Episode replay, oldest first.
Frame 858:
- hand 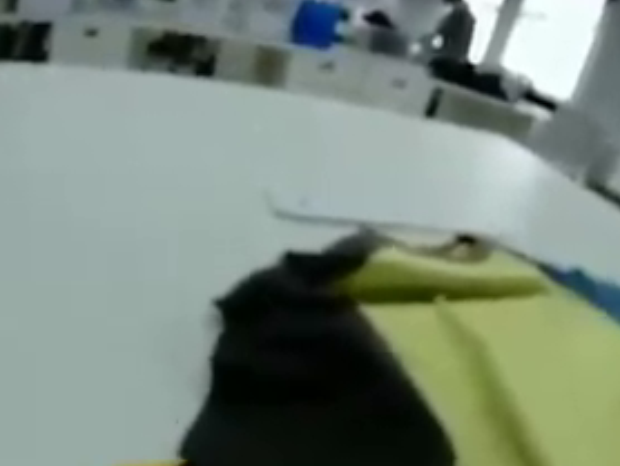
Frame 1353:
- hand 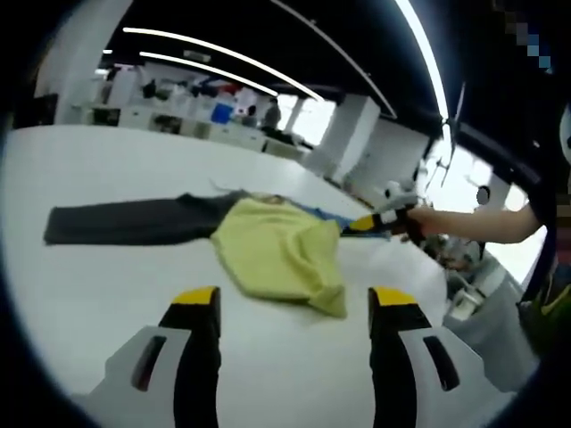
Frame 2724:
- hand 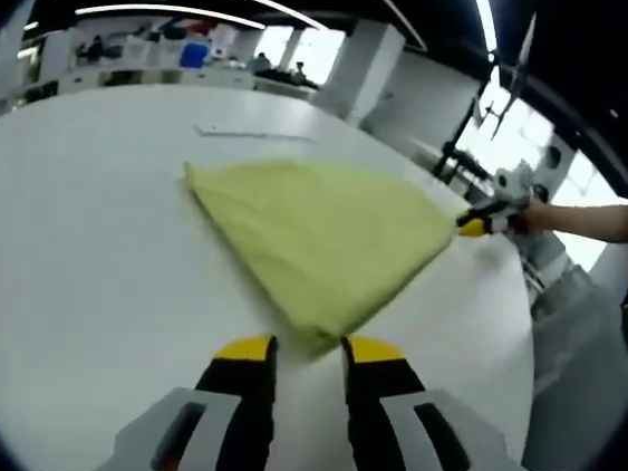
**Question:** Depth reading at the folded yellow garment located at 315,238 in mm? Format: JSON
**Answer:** {"result_mm": 206}

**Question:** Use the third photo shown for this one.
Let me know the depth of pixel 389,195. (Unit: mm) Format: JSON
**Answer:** {"result_mm": 360}

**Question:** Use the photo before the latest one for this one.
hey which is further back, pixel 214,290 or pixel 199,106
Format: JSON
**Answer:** {"result": "pixel 199,106"}

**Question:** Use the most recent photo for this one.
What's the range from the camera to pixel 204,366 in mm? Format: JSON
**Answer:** {"result_mm": 96}

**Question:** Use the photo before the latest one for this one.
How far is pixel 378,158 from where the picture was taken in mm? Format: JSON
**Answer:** {"result_mm": 4293}

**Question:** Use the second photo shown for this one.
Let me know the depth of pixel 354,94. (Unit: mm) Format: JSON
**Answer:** {"result_mm": 3704}

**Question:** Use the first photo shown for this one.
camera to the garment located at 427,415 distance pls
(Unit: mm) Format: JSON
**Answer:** {"result_mm": 195}

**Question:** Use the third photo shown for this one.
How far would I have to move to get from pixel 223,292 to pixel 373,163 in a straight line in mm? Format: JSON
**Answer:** {"result_mm": 474}

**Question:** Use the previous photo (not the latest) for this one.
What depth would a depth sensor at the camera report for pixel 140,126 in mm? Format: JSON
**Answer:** {"result_mm": 1416}

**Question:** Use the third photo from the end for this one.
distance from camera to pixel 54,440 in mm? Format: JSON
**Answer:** {"result_mm": 172}

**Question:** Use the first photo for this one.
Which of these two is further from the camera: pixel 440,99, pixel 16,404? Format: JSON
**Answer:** {"result": "pixel 440,99"}

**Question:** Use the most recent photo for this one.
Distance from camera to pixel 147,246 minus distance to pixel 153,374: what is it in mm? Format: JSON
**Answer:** {"result_mm": 55}

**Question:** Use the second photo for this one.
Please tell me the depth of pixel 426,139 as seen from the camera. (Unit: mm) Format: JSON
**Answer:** {"result_mm": 3465}

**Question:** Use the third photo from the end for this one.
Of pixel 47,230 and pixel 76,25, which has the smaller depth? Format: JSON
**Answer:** {"result": "pixel 47,230"}

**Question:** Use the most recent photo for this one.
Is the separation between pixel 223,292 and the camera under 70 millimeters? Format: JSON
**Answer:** {"result": false}

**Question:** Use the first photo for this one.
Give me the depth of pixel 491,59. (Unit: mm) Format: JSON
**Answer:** {"result_mm": 5194}

